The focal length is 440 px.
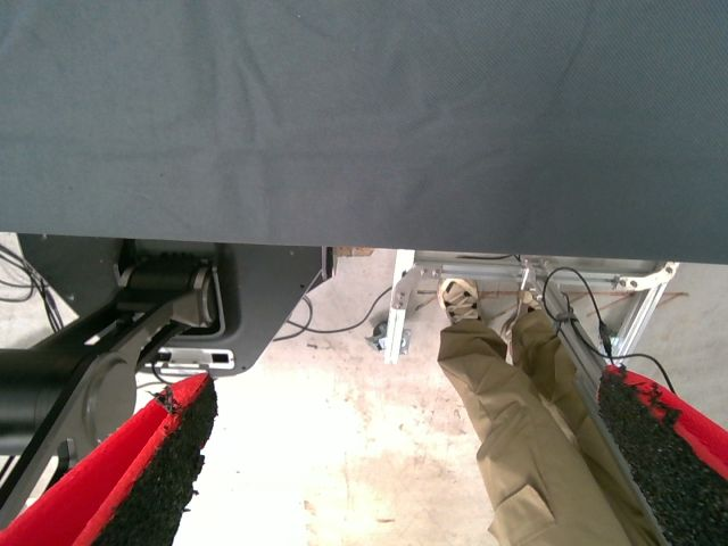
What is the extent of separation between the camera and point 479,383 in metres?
1.000

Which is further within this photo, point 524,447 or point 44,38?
point 524,447

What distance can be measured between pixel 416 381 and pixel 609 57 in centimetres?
149.0

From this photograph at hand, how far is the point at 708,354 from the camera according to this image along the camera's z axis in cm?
156.7

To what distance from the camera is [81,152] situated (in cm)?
22.6

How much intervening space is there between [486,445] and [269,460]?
1227mm

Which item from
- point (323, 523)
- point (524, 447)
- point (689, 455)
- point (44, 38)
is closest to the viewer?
point (689, 455)

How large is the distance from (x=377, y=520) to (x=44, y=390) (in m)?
1.899

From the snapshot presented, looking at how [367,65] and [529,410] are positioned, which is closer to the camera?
[367,65]

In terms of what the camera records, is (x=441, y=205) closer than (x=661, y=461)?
No

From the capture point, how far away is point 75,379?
501mm

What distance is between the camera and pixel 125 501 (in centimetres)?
6.5

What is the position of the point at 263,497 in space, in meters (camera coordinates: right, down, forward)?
(-0.478, 1.027, 1.930)

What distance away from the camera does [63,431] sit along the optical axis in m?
0.466

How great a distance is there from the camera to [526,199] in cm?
24.4

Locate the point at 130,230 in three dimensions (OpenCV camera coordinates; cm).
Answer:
(-13.9, -2.1, 25.1)

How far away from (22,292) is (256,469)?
3.601 feet

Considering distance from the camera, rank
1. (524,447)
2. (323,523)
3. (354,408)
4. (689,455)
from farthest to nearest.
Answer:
(323,523) → (354,408) → (524,447) → (689,455)

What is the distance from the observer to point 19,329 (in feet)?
4.789

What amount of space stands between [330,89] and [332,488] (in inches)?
78.89

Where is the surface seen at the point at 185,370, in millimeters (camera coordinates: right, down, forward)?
(-462, 258, 1088)

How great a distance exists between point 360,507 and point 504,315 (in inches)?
46.79

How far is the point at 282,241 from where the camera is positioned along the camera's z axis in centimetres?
25.6
